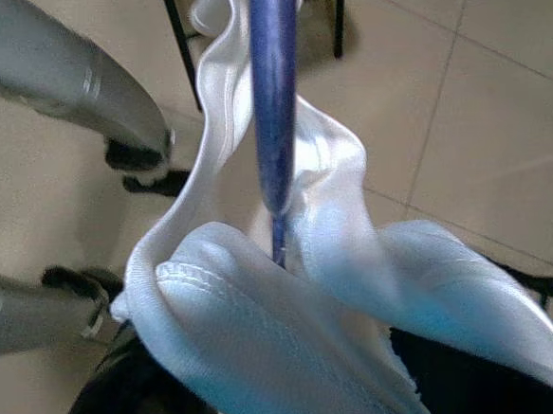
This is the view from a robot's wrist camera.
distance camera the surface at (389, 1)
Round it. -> Approximately 105 cm.
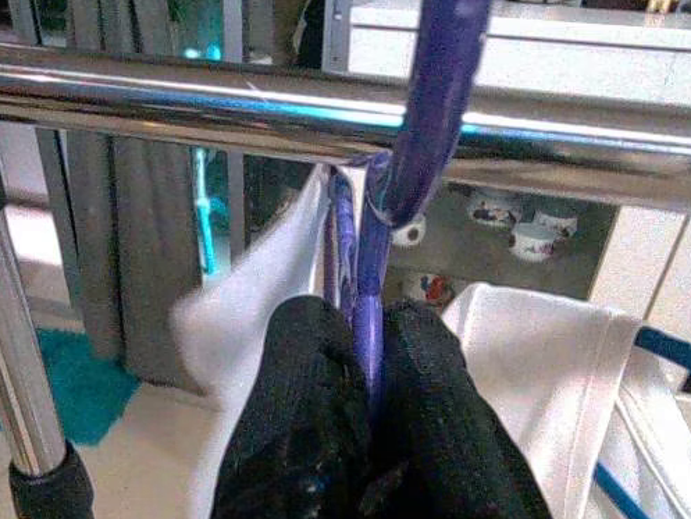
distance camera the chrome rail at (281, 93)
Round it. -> Approximately 14 cm.
